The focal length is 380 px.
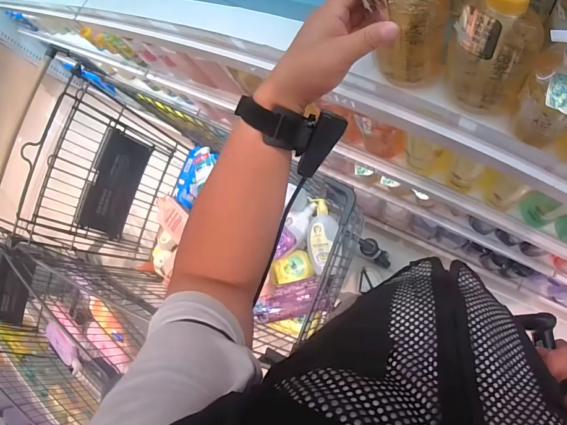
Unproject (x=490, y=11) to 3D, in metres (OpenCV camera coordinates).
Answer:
(0.150, -0.158, 0.228)

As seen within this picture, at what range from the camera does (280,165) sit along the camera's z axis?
0.37 metres

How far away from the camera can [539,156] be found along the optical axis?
33.7 centimetres

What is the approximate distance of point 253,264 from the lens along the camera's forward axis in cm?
36.9

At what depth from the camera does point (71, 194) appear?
33.27 inches

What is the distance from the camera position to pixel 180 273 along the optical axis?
35.9 centimetres

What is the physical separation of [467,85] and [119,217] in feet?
2.93

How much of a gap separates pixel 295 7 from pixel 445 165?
352 mm

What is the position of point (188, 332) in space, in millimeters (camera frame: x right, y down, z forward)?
(-78, 92, 282)

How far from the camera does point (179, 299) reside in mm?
310

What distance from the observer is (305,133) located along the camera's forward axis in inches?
14.49

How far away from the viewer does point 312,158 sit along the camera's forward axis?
38.3cm

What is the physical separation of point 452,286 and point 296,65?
0.900 feet

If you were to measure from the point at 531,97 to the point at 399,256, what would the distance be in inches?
41.23

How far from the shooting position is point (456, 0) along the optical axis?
29.4cm

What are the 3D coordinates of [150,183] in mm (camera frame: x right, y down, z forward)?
(-383, -82, 1034)

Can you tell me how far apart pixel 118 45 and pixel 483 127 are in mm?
896
